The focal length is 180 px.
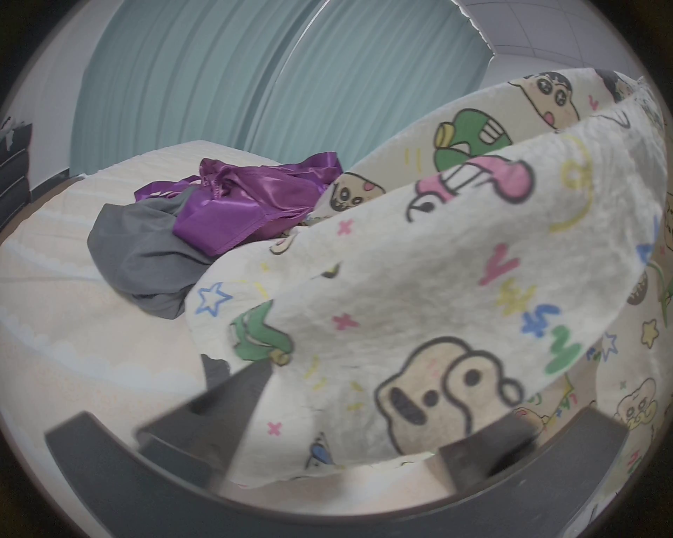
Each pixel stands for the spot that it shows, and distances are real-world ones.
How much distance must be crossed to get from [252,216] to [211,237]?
3.5 centimetres

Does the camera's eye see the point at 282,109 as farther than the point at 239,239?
Yes

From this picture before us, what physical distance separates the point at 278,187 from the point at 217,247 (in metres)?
0.081

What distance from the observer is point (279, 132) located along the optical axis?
3.500 ft

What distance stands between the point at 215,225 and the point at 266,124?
4.438ft

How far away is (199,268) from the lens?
114 mm

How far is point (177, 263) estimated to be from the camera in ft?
0.337

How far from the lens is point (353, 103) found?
107.6 cm

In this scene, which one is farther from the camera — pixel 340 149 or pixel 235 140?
pixel 340 149

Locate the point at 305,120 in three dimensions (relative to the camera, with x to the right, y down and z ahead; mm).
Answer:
(-220, -1071, 1069)

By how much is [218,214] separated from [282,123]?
1.368 m

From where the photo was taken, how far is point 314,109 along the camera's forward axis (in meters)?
1.034

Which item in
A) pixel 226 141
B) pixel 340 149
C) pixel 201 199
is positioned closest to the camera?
pixel 201 199

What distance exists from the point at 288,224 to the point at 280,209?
0.049 feet

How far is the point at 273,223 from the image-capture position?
147 millimetres

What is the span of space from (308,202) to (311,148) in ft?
4.440

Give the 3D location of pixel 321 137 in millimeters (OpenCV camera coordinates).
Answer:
(-110, -1001, 1187)

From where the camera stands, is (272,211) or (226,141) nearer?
(272,211)

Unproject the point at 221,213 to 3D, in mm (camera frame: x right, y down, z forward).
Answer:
(-88, -43, 122)

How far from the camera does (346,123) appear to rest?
1172 millimetres

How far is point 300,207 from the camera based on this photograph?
0.176 metres

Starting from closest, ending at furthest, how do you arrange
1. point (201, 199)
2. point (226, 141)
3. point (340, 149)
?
1. point (201, 199)
2. point (226, 141)
3. point (340, 149)

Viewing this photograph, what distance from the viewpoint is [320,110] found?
41.38 inches
